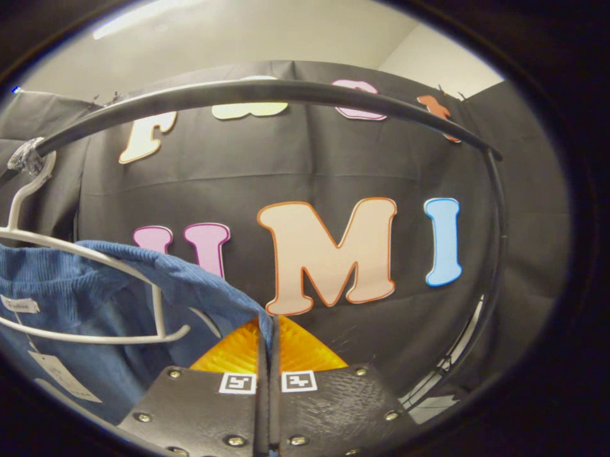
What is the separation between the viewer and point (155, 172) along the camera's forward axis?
436 millimetres

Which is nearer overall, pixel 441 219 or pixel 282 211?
pixel 282 211

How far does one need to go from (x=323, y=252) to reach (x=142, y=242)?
0.489 meters

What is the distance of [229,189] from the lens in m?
0.459

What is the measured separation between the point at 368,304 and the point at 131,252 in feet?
1.730

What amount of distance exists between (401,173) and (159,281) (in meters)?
0.604

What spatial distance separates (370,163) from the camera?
51.1 centimetres

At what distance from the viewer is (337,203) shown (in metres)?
0.485

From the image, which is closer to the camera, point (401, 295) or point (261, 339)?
point (261, 339)

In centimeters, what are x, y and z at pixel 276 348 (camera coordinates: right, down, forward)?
(-1.2, 7.2, 9.0)

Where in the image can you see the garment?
(50, 298)

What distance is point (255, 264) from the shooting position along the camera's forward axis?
455 mm

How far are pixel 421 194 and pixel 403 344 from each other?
525mm

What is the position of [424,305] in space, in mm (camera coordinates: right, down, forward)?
(387, 260, 507)

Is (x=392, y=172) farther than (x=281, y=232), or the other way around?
(x=392, y=172)

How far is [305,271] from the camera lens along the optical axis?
45.9cm

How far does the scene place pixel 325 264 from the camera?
46.6 cm

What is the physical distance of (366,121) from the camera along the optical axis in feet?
1.756
